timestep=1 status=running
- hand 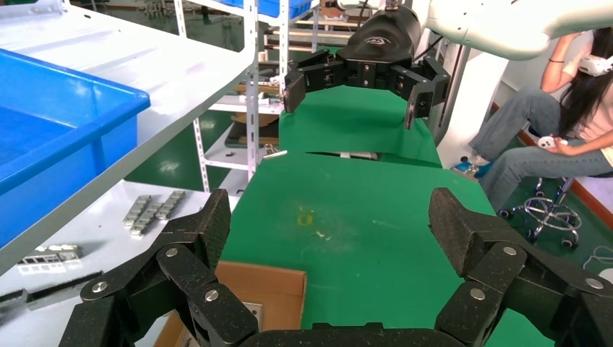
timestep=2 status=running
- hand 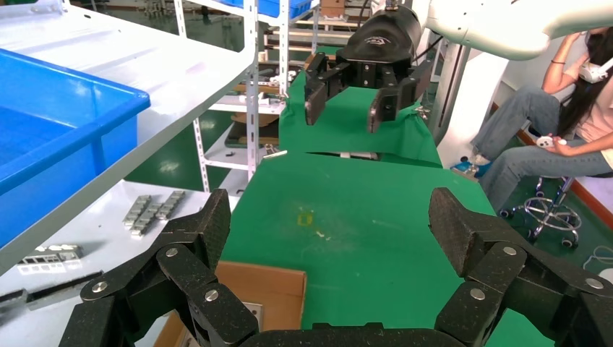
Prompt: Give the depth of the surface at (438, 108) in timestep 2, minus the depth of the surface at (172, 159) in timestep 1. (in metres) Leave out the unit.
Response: -0.35

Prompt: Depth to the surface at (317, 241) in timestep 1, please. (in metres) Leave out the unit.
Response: 0.63

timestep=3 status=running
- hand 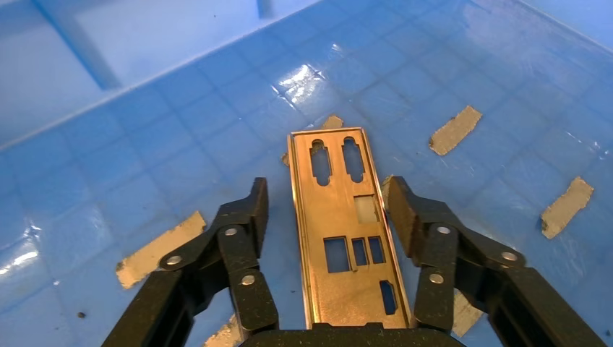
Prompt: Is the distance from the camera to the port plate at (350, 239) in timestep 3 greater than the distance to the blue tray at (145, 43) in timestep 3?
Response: no

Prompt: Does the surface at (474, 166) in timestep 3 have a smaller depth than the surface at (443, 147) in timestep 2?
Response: yes

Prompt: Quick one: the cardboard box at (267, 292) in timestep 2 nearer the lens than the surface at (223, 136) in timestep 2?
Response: yes

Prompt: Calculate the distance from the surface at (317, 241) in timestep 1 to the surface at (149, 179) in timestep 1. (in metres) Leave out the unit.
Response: 1.76

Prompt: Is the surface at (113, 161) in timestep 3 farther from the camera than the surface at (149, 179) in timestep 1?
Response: no

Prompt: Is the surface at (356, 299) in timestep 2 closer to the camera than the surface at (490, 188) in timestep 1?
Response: yes

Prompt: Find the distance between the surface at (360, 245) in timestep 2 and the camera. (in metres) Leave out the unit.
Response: 0.63

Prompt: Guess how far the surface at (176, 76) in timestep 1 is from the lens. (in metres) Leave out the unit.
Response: 0.56

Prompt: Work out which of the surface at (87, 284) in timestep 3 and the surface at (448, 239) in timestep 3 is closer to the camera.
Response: surface at (448, 239) in timestep 3

